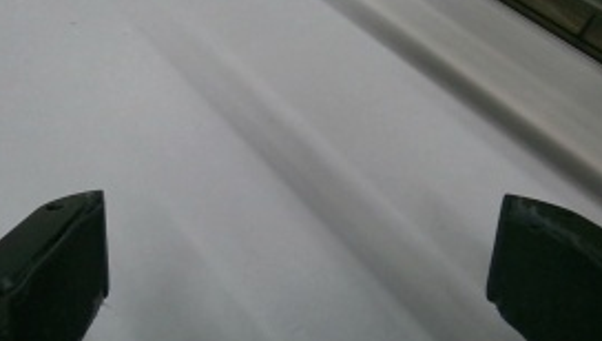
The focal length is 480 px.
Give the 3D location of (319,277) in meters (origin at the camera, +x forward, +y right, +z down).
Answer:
(0.131, 0.005, 0.029)

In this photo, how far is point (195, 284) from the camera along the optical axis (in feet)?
0.42

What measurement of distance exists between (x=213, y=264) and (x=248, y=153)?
0.04 m

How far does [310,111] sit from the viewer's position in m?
0.16

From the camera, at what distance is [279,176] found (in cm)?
14.8

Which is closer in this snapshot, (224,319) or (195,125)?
(224,319)

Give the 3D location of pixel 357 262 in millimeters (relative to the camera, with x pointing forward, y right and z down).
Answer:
(134, 15, 25)

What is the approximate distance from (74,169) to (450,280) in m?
0.12

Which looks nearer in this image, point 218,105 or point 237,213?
point 237,213

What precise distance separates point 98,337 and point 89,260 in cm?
4.8

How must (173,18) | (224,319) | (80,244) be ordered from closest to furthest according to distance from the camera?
(80,244) → (224,319) → (173,18)

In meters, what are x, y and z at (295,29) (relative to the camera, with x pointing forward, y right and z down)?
(0.185, -0.003, -0.053)

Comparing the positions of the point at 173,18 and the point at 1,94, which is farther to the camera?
the point at 173,18

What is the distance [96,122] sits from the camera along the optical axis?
15.5 cm

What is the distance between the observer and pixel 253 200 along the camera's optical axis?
14.2 cm

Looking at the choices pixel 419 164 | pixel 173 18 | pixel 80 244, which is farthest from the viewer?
pixel 173 18

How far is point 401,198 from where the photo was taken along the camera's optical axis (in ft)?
0.48

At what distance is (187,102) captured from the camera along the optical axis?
6.38 inches

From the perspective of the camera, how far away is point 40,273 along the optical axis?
63 millimetres

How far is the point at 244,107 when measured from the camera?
16.2cm

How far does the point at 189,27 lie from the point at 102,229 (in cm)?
11.7

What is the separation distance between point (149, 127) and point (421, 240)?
3.61 inches
